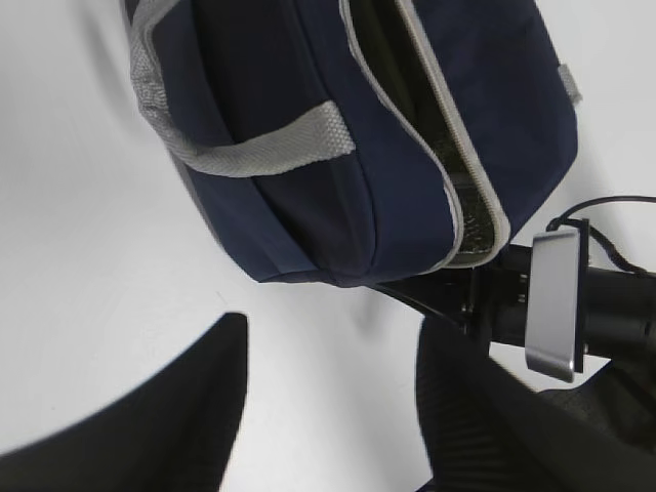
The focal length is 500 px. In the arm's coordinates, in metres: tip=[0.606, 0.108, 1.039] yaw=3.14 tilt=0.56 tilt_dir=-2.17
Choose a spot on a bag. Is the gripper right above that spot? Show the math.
Bag: at (365, 142)
Going straight down, the gripper lands at: (210, 300)
Error right in the picture ≈ 0.024 m
Error up in the picture ≈ 0.065 m
Picture right, in the arm's axes = (cos(yaw), sin(yaw)) = (cos(3.14), sin(3.14)) = (-1.000, 0.002)
Picture up, in the arm's axes = (-sin(yaw), cos(yaw)) = (-0.002, -1.000)
Move = error right × picture right + error up × picture up = 0.024 × (-1.000, 0.002) + 0.065 × (-0.002, -1.000) = (-0.024, -0.065) m
Target = tip + move = (0.606, 0.108) + (-0.024, -0.065) = (0.582, 0.043) m
Length of the move = √((-0.024)² + (-0.065)²) = 0.069 m
Lined up (within 0.02 m)? 0.069 ≥ 0.02, so no
